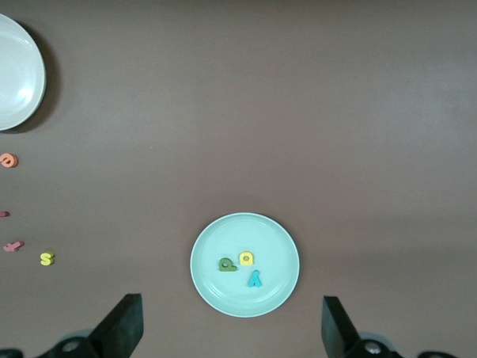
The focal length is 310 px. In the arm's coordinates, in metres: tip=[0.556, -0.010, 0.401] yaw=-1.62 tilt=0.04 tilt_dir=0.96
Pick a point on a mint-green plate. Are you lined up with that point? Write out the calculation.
Mint-green plate: at (234, 234)
Going straight down, the gripper lands at: (254, 202)
Gap right in the picture ≈ -0.037 m
Gap up in the picture ≈ -0.059 m
Picture right, in the arm's axes = (cos(yaw), sin(yaw)) = (cos(-1.62), sin(-1.62)) = (-0.049, -0.999)
Picture up, in the arm's axes = (-sin(yaw), cos(yaw)) = (0.999, -0.049)
Move = gap right × picture right + gap up × picture up = -0.037 × (-0.049, -0.999) + (-0.059) × (0.999, -0.049) = (-0.057, 0.040) m
Target = tip + move = (0.556, -0.010) + (-0.057, 0.040) = (0.499, 0.030) m
Length of the move = √((-0.057)² + 0.040²) = 0.070 m
Lined up (within 0.02 m)? 0.070 ≥ 0.02, so no
